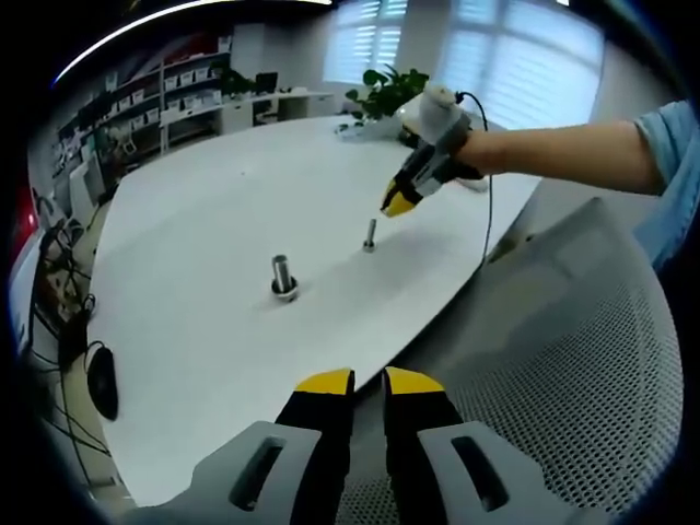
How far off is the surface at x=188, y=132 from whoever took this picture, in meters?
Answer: 2.984 meters from the camera.
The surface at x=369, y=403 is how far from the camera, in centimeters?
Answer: The depth is 23.1 centimeters.
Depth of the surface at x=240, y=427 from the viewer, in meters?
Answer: Around 0.181 meters.
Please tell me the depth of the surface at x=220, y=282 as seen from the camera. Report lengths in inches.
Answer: It's 12.1 inches away.
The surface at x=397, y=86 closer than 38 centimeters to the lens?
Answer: no
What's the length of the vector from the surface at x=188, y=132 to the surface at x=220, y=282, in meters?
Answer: 4.973 meters or so.
